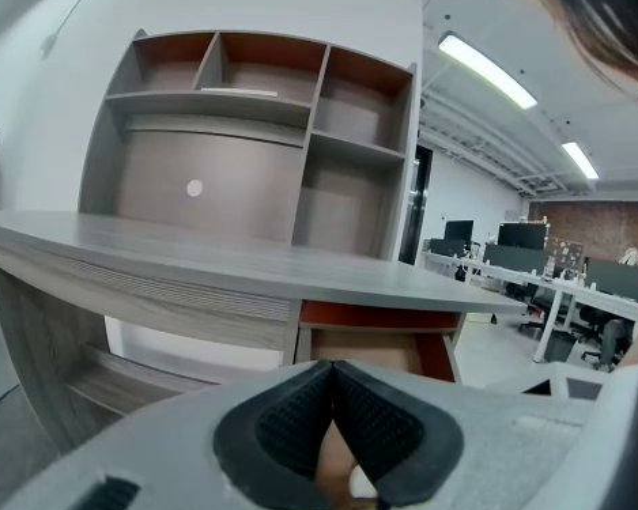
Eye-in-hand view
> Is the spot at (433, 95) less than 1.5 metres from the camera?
nope
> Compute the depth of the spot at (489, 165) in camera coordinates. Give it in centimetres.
310.9 centimetres
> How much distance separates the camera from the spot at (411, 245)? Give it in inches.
140.5 inches
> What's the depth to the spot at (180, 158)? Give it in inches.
20.3 inches
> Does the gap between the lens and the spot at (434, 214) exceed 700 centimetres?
nope
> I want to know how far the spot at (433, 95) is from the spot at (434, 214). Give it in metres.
2.000 metres
